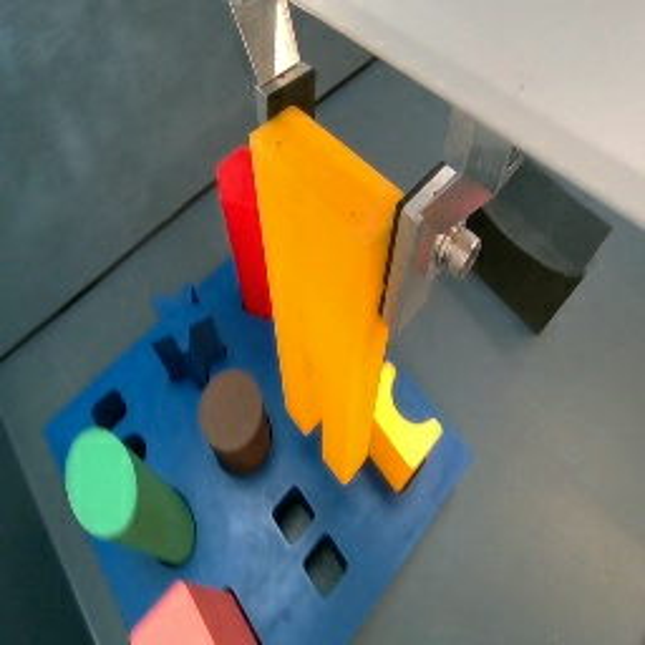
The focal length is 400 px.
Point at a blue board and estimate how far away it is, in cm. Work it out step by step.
Position in the image: (361, 532)
Endpoints: (96, 382), (387, 582)
Size in pixels = √((387 - 96)² + (582 - 382)²) = 353 px
Actual size ≈ 24.4 cm
Distance from the camera = focal length × actual size / size in pixels = 400 × 24.4 / 353 = 27.6 cm
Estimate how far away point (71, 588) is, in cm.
29.9
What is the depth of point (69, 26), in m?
0.360
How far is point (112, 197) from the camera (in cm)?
39.6
